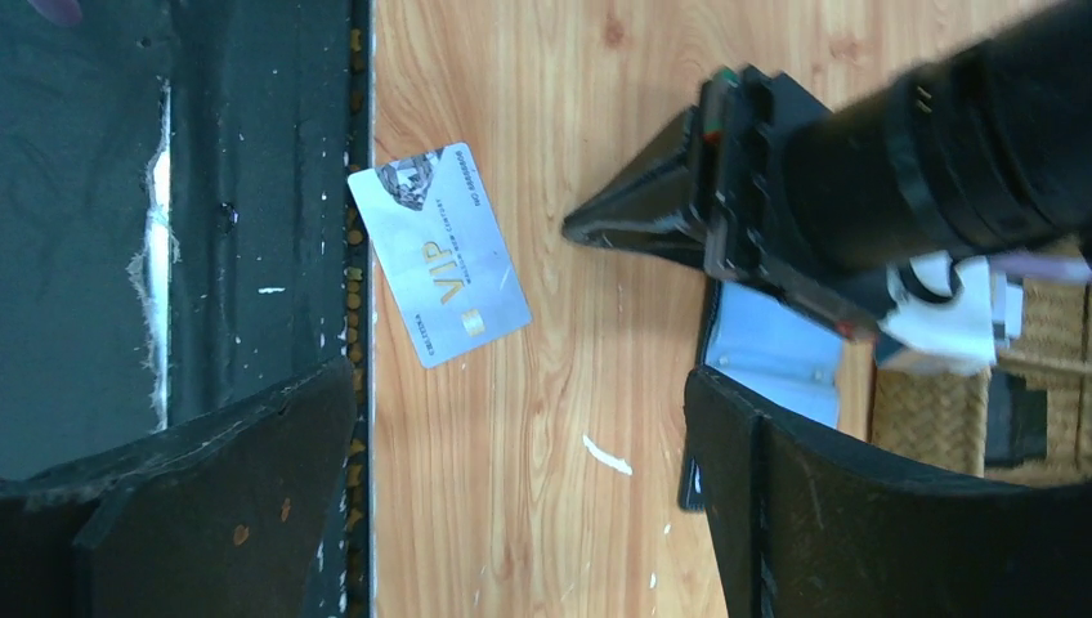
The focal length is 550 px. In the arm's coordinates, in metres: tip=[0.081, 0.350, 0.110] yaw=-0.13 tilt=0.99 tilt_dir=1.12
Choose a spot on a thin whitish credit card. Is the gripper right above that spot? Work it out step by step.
Thin whitish credit card: at (423, 202)
Spot straight below the gripper: (434, 357)
Offset right in the picture ≈ -0.004 m
Offset up in the picture ≈ 0.065 m
Picture right, in the arm's axes = (cos(yaw), sin(yaw)) = (cos(-0.13), sin(-0.13)) = (0.992, -0.130)
Picture up, in the arm's axes = (-sin(yaw), cos(yaw)) = (0.130, 0.992)
Move = offset right × picture right + offset up × picture up = -0.004 × (0.992, -0.130) + 0.065 × (0.130, 0.992) = (0.004, 0.065) m
Goal = tip + move = (0.081, 0.350) + (0.004, 0.065) = (0.085, 0.415) m
Distance to move = √(0.004² + 0.065²) = 0.065 m
Lined up (within 0.02 m)? 0.065 ≥ 0.02, so no
